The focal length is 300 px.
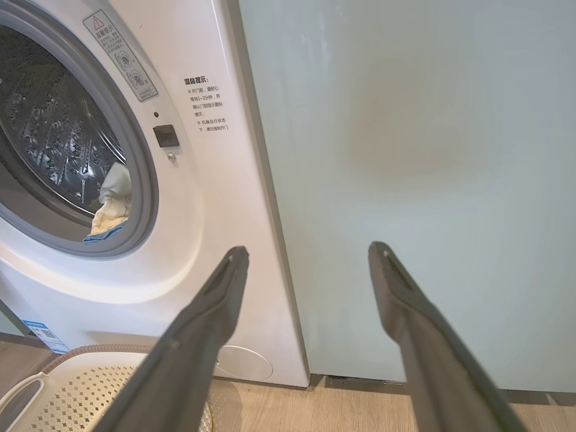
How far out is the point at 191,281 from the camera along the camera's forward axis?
0.41 m

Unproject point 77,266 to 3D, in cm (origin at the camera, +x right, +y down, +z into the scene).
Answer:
(-33.6, 8.1, 48.5)

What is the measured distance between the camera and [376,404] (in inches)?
19.70

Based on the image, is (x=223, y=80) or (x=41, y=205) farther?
(x=41, y=205)

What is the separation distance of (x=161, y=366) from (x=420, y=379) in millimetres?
59

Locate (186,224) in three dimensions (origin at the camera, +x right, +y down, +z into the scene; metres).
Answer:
(-0.125, 0.011, 0.375)

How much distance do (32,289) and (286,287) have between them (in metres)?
0.47

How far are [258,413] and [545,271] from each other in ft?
1.64

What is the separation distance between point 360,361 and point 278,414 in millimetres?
200

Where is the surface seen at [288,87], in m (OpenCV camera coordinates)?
(0.001, -0.105, 0.241)

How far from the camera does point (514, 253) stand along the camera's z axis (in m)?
0.28

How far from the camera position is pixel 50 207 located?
0.50m

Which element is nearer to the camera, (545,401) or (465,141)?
(465,141)

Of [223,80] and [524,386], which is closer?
[223,80]

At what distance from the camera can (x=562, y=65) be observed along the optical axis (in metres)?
0.19

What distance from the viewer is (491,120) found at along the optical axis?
0.718 ft

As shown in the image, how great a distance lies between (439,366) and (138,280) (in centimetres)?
48.4

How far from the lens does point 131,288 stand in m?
0.48

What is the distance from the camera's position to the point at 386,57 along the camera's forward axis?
0.21 meters

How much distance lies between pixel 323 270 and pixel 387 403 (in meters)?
0.33

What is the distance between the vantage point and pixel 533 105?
0.675 feet

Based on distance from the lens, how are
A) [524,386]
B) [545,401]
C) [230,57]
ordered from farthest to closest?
[545,401] > [524,386] > [230,57]

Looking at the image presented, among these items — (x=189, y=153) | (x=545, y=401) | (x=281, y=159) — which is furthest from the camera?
(x=545, y=401)
